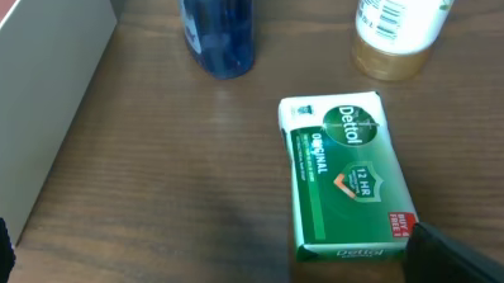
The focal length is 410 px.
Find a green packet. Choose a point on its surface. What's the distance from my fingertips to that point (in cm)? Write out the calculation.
Where the fingertips would meet: at (200, 254), depth ~ 9.5 cm
Green packet: at (352, 206), depth ~ 18.1 cm
Ahead = object depth - fingertip depth = 18.1 - 9.5 = 8.6 cm
Right of the fingertips ~ 6.7 cm
Down from the fingertips ~ 1.0 cm
Total distance = sqrt(ahead**2 + right**2 + down**2) = sqrt(8.6**2 + 6.7**2 + 1.0**2) = 10.9 cm
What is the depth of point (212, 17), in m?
0.24
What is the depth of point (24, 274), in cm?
21.1
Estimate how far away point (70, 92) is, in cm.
26.7
